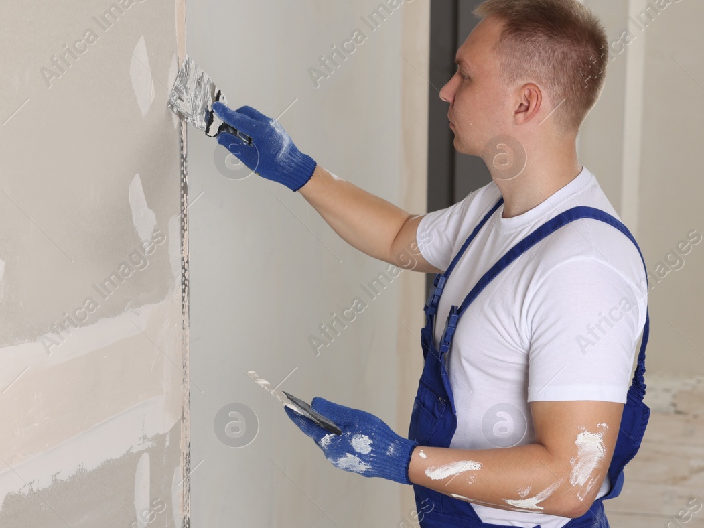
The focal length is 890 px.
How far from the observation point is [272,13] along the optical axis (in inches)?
72.5

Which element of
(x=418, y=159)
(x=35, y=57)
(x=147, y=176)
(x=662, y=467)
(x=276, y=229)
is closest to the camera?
(x=35, y=57)

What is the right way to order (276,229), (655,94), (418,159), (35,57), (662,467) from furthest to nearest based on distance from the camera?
1. (655,94)
2. (662,467)
3. (418,159)
4. (276,229)
5. (35,57)

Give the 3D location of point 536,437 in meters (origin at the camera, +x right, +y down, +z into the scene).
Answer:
(0.27, 0.25, 1.27)

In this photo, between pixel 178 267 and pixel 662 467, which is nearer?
pixel 178 267

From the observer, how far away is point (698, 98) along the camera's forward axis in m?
5.00

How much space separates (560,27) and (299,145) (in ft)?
2.46

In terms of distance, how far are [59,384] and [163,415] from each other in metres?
0.25

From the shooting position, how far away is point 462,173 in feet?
10.4

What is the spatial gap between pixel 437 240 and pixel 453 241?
0.12ft

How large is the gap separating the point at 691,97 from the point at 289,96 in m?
3.73

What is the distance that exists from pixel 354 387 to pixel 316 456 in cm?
29

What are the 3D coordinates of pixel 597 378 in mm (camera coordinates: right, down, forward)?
(342, 159, 1221)

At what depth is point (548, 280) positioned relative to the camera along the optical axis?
1280 millimetres

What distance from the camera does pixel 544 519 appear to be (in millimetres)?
1383

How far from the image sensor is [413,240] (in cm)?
176

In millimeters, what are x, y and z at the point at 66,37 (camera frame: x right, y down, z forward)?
(-357, -284, 1127)

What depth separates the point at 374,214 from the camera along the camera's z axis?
70.1 inches

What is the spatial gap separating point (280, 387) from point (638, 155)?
376 centimetres

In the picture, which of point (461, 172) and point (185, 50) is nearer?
point (185, 50)

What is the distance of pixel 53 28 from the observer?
1.10 m

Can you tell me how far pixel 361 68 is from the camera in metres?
2.34
